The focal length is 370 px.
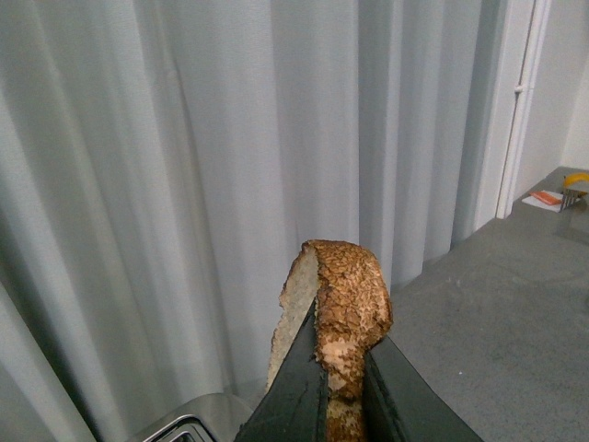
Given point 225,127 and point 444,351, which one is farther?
point 444,351

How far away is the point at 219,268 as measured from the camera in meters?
0.531

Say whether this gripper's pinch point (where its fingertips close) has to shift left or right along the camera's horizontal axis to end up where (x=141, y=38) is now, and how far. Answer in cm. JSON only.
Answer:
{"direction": "left", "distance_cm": 14.8}

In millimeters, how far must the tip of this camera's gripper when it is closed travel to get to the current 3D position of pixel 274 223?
388

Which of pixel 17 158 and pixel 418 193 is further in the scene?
pixel 418 193

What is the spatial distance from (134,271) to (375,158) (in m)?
0.399

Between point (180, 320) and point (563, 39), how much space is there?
3.653ft

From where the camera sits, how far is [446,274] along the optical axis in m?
0.787

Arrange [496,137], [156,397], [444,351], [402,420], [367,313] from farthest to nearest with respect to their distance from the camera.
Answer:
[496,137], [444,351], [156,397], [367,313], [402,420]

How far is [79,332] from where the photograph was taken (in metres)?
0.378

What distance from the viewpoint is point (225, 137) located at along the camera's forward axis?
44.1cm

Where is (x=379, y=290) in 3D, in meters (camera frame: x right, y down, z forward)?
(0.021, 0.016, 0.090)

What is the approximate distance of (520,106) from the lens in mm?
872

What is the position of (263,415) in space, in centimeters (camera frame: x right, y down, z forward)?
(-0.5, 3.2, 6.1)

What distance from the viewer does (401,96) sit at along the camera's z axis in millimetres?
598

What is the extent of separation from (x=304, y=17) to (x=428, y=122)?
12.09 inches

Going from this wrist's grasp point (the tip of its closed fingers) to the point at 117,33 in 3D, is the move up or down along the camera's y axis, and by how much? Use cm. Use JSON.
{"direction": "up", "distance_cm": 19.6}

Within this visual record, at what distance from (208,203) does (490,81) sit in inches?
25.48

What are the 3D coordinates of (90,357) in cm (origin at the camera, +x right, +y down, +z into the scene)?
(-22.3, 14.4, 39.5)

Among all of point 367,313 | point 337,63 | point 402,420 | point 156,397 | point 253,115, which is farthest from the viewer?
point 156,397

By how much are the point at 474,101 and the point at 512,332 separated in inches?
18.21

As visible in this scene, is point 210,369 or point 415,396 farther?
point 210,369

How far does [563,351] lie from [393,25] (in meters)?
0.565

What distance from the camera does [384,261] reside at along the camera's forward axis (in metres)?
0.684

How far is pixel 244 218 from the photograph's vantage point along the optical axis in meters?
0.483

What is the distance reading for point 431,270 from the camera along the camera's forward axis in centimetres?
80.6

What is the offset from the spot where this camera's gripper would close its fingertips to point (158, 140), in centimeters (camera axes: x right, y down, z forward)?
(-14.3, -10.6, 26.1)
